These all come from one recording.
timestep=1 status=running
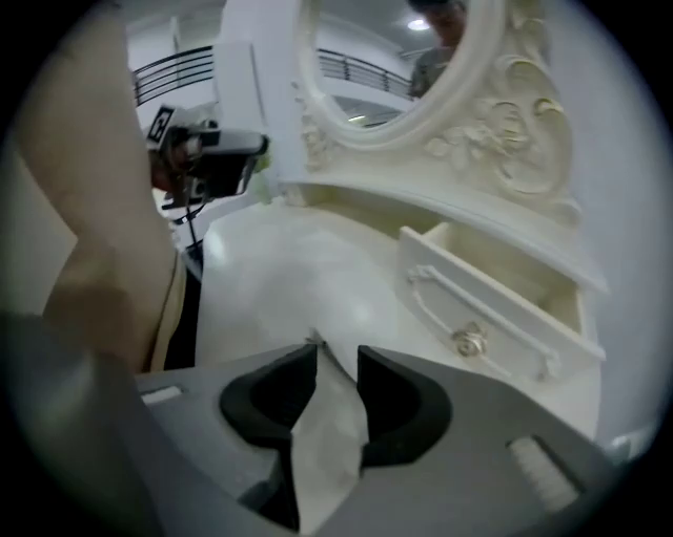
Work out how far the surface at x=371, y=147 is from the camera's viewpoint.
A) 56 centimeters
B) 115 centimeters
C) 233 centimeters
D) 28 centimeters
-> D
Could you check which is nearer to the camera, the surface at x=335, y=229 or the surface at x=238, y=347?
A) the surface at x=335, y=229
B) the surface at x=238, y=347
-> B
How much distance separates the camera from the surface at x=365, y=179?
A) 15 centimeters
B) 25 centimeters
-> B
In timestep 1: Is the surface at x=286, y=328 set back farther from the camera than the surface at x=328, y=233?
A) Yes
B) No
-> B
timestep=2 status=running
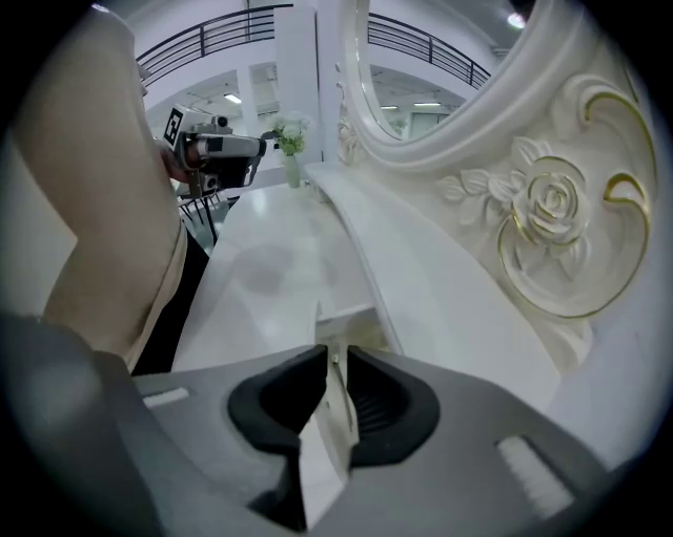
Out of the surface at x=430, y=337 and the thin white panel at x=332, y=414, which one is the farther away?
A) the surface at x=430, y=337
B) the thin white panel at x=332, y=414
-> B
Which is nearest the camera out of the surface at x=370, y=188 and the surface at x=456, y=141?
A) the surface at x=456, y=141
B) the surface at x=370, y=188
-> A
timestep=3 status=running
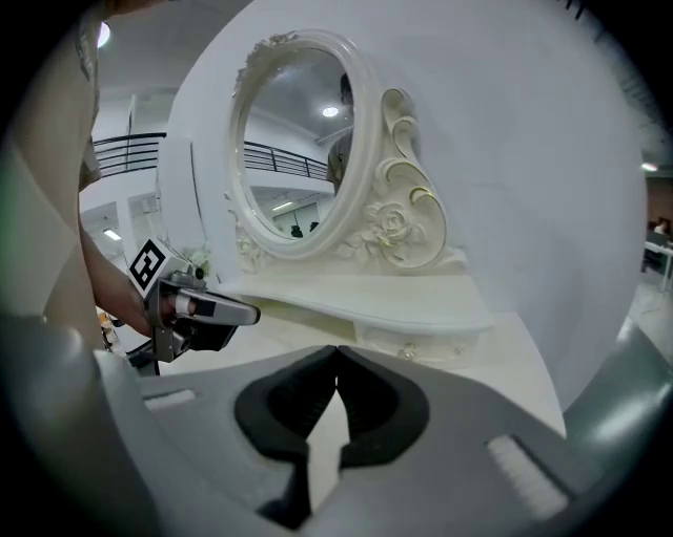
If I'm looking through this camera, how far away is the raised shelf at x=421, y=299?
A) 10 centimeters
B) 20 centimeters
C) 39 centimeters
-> B
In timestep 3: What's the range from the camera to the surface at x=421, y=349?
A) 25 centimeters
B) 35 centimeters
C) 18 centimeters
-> C
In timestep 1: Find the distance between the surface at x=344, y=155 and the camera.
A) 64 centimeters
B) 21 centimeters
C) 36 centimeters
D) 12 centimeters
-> C
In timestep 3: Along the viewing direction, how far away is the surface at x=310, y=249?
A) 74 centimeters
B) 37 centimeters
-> B
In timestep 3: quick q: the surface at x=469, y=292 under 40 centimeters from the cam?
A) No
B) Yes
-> B
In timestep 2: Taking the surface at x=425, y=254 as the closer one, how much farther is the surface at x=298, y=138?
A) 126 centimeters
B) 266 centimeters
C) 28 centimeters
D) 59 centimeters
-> C
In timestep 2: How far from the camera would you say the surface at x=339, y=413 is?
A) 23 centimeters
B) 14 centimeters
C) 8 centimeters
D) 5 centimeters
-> B
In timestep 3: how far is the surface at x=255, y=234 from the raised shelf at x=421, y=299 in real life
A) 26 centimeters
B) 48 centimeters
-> B
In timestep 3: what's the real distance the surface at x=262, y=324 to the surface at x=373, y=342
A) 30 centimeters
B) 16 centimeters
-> A
